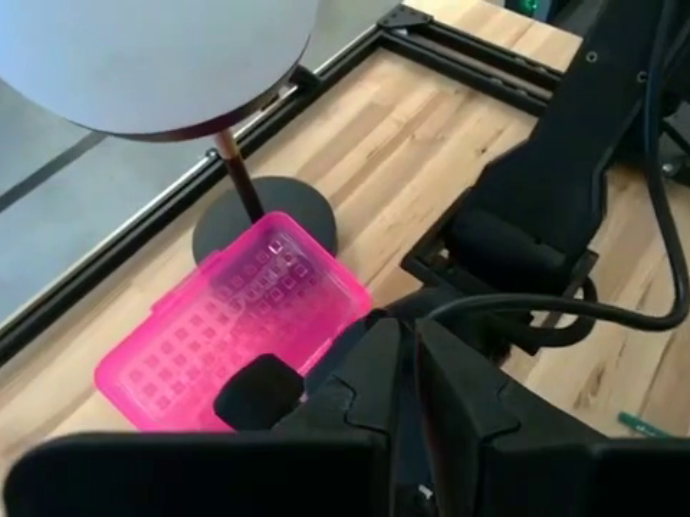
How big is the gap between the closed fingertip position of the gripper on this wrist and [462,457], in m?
0.043

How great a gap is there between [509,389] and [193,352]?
396 millimetres

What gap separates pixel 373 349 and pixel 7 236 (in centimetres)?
203.9

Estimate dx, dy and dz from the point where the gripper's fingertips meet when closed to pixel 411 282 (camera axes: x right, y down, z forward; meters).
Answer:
(0.054, 0.005, 0.374)

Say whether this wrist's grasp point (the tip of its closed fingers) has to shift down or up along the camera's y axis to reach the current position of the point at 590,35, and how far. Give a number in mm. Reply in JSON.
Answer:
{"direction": "up", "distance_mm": 121}

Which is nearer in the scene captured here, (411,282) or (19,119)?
(411,282)

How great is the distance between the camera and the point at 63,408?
1.460 feet

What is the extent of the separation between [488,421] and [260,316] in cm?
40.0

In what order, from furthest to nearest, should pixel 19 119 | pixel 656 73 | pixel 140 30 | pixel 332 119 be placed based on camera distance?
pixel 19 119 → pixel 332 119 → pixel 140 30 → pixel 656 73

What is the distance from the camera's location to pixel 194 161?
1.819 meters

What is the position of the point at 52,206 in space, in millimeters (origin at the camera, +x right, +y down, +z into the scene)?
(-1083, -195, 1775)

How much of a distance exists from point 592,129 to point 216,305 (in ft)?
1.131

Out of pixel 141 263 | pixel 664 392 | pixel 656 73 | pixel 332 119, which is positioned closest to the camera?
pixel 656 73

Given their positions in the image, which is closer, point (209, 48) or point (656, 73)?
point (656, 73)

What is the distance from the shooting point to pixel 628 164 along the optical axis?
53.9cm

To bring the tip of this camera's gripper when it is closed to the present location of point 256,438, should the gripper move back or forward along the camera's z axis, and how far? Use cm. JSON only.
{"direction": "back", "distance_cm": 7.4}

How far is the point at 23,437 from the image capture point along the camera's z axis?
43.4cm

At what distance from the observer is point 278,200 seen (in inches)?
20.29

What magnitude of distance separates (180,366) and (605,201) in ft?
1.184

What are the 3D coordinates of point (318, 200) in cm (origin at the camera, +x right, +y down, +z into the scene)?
(-2.8, -6.4, 51.2)

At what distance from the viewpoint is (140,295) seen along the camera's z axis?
500 mm

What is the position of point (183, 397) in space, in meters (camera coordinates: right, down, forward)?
(-0.141, 0.121, 0.412)

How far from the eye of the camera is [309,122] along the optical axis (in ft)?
2.014

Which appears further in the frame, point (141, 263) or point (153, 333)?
point (141, 263)

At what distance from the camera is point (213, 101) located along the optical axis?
0.854ft

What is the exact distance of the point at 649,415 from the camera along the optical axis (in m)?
0.392

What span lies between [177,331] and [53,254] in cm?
150.6
